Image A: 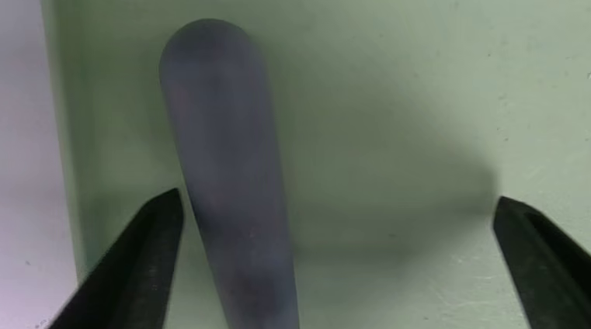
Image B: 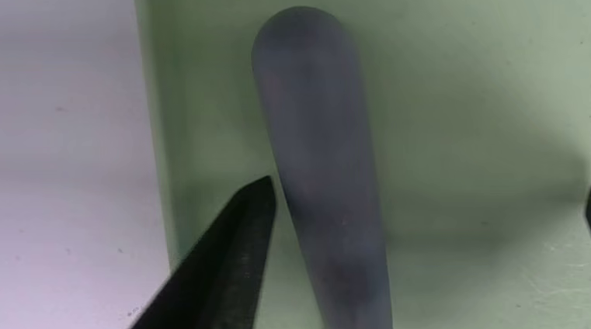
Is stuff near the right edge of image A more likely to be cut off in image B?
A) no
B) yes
B

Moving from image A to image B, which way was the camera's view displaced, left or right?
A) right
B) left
B

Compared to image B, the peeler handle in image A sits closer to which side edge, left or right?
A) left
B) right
A

